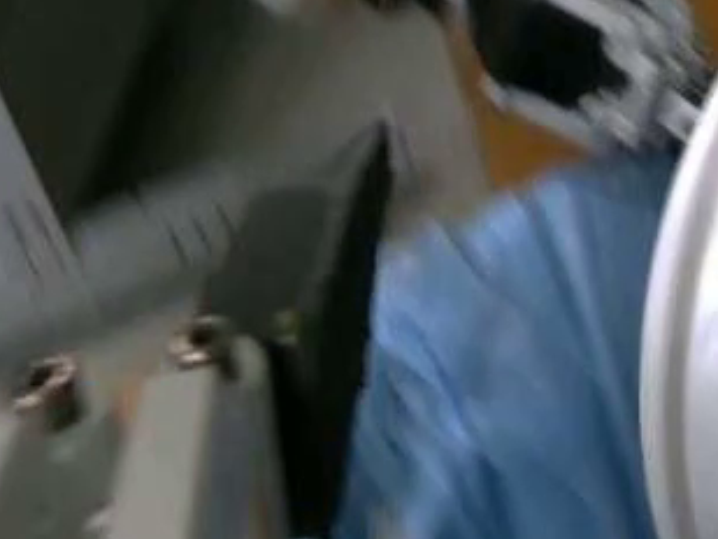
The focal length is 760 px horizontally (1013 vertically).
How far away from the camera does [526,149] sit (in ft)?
2.678

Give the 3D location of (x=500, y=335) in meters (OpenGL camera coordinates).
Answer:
(0.049, -0.017, -0.262)

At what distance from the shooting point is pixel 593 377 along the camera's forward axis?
260 millimetres

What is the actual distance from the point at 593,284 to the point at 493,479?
6.1 cm

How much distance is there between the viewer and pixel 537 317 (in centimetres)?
26.3

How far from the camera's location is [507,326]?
0.863ft

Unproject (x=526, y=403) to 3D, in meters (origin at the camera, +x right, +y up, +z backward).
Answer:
(0.057, -0.034, -0.258)

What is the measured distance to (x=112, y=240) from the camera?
93.5cm

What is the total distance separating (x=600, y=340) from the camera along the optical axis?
261 mm

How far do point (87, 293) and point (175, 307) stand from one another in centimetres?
9.8

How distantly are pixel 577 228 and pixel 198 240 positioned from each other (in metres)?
0.728

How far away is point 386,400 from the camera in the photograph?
0.855 feet

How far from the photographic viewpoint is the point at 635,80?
9.43 inches

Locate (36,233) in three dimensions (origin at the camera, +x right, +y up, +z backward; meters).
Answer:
(-0.355, 0.034, -0.922)

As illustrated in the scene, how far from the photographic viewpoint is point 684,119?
23.9 centimetres
